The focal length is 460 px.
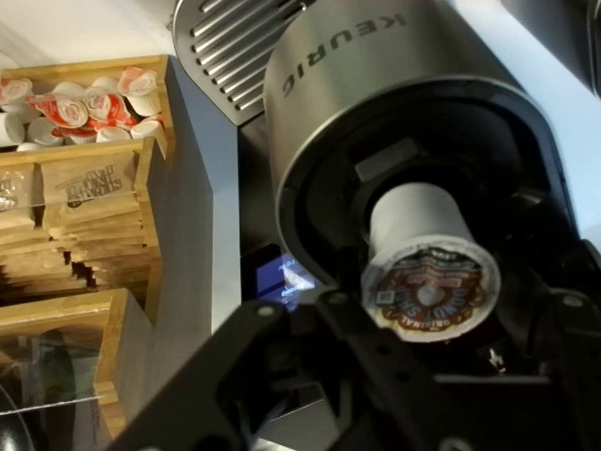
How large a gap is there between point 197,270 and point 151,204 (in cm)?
11.9

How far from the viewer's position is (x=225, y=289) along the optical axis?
0.695 m

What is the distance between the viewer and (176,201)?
0.374m

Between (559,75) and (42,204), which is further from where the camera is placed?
(559,75)

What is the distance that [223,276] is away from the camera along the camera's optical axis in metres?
0.672

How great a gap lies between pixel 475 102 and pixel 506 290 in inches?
2.64

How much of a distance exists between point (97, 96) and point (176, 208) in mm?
137

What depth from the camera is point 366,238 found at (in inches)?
7.82

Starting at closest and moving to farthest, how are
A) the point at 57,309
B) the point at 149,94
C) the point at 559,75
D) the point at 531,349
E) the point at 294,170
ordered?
the point at 531,349 < the point at 294,170 < the point at 57,309 < the point at 149,94 < the point at 559,75

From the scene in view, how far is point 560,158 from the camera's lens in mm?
179

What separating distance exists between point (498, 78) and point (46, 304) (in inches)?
9.21

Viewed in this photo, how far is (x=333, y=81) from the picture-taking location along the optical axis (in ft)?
0.551

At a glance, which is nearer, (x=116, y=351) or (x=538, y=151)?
(x=538, y=151)

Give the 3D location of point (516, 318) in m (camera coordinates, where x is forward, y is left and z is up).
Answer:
(0.137, -0.067, -0.029)

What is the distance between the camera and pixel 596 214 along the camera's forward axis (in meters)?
0.687

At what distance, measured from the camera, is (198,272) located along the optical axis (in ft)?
1.350

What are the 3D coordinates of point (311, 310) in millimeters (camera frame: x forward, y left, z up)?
(127, -3, -23)

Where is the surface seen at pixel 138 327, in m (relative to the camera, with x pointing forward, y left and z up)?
(0.250, 0.085, -0.054)

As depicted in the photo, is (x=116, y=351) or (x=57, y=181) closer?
(x=116, y=351)

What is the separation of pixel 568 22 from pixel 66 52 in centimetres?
40.9

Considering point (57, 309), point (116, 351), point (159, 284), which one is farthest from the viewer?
point (159, 284)

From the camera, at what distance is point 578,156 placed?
23.19 inches

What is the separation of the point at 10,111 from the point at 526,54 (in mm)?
497
